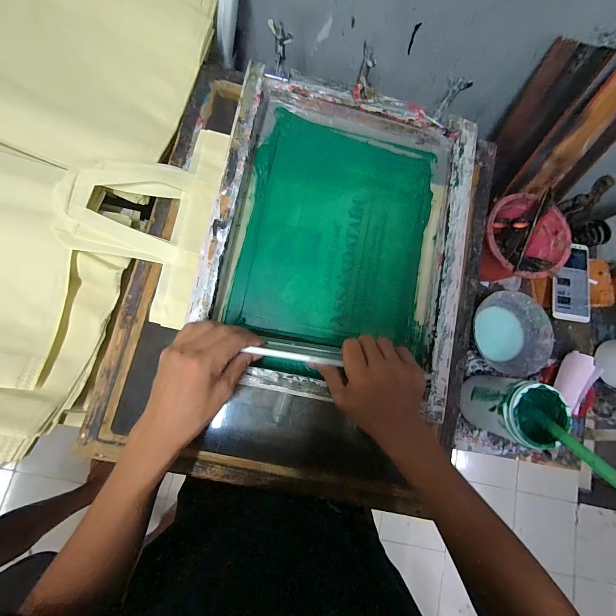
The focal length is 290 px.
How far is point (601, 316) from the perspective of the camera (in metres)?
0.638

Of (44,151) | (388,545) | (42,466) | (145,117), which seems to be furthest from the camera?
(42,466)

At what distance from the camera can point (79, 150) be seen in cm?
41.0

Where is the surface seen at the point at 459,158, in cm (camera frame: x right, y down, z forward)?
(22.6, -22.4, 43.7)

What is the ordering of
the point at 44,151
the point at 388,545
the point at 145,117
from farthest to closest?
1. the point at 388,545
2. the point at 145,117
3. the point at 44,151

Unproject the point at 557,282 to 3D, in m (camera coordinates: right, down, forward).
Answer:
(0.493, -0.050, 0.577)

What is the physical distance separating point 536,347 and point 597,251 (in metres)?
0.305

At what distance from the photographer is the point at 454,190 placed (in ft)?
1.410

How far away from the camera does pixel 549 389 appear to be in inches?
18.05

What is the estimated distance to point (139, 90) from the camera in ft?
1.461

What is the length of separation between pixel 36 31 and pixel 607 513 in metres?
2.384

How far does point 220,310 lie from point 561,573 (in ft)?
6.133

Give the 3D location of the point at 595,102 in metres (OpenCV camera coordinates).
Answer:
(0.453, -0.324, 0.459)

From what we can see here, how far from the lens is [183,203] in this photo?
41.5cm

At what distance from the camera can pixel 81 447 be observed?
0.373m

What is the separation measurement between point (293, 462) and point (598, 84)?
757mm

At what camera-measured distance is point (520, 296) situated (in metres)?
0.562

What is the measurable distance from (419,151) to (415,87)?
0.157 m

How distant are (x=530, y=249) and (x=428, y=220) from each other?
263mm

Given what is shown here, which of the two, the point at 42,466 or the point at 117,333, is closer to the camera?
the point at 117,333

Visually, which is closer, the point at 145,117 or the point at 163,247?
the point at 163,247

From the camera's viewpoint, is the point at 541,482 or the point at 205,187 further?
the point at 541,482

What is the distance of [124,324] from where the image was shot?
40.0cm
